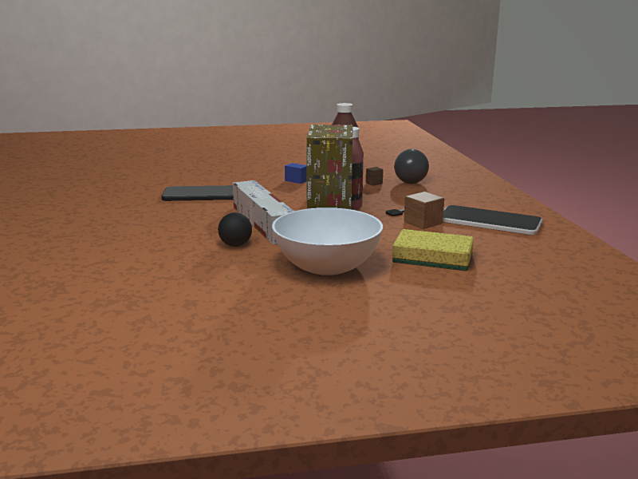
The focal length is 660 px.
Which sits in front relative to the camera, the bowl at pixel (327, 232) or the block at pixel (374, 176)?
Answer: That's the bowl.
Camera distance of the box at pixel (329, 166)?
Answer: About 0.98 m from the camera.
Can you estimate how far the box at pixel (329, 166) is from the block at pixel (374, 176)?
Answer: I'd say 0.30 m.
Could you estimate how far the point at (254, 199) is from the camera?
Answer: It's about 1.04 m away.
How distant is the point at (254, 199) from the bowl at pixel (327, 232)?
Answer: That's roughly 0.15 m.
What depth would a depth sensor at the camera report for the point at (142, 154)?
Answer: 1.51 m.
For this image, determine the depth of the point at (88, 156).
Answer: Maybe 1.49 m.
